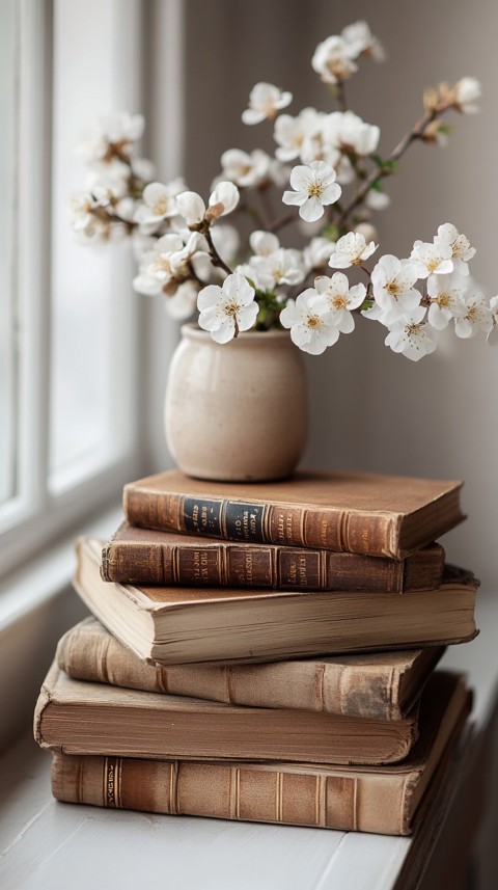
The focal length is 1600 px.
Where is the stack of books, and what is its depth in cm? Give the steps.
Pixel: (266, 654)
Edge pixels: (38, 704), (474, 601)
Apparent size = sqrt((474 - 38)^2 + (704 - 601)^2) = 448 px
Real size: about 24.3 cm
Distance = focal length * real size / apparent size = 1600 * 24.3 / 448 = 86.8 cm
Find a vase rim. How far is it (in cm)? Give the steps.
Pixel: (241, 339)
Edge pixels: (182, 333), (289, 338)
Apparent size = sqrt((289 - 182)^2 + (338 - 333)^2) = 107 px
Real size: about 6.4 cm
Distance = focal length * real size / apparent size = 1600 * 6.4 / 107 = 95.7 cm
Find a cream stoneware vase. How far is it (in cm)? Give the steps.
Pixel: (236, 405)
Edge pixels: (229, 343), (244, 480)
Apparent size = sqrt((244 - 229)^2 + (480 - 343)^2) = 138 px
Real size: about 8.2 cm
Distance = focal length * real size / apparent size = 1600 * 8.2 / 138 = 95.1 cm
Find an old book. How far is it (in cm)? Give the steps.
Pixel: (282, 779)
Edge pixels: (58, 798), (457, 763)
Apparent size = sqrt((457 - 58)^2 + (798 - 763)^2) = 401 px
Real size: about 21.8 cm
Distance = focal length * real size / apparent size = 1600 * 21.8 / 401 = 87.0 cm
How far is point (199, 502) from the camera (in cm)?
89.4
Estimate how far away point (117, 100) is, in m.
1.17
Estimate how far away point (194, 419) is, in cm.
95.0
